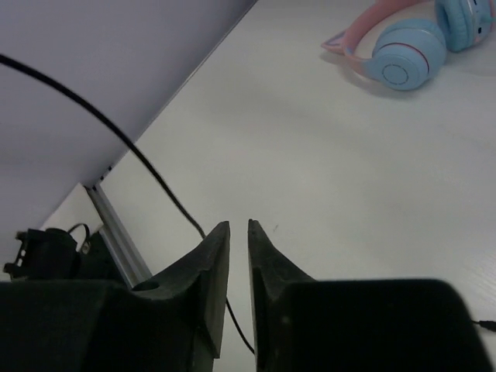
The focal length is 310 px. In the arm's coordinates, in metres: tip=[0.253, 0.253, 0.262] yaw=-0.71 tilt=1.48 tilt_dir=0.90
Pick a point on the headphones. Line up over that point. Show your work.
Headphones: at (408, 54)
Spot straight below the gripper: (351, 316)
Gap right in the picture: about 0.136 m
Gap up in the picture: about 0.256 m
Picture right, in the arm's axes = (cos(yaw), sin(yaw)) = (cos(-0.71), sin(-0.71)) = (0.758, -0.652)
Picture up, in the arm's axes = (-sin(yaw), cos(yaw)) = (0.652, 0.758)
Move = gap right * picture right + gap up * picture up = 0.136 * (0.758, -0.652) + 0.256 * (0.652, 0.758) = (0.270, 0.105) m
New position = tip + move = (0.253, 0.253) + (0.270, 0.105) = (0.523, 0.358) m
Distance to move = sqrt(0.270^2 + 0.105^2) = 0.290 m
Already lined up (within 0.02 m)? 0.290 >= 0.02, so no
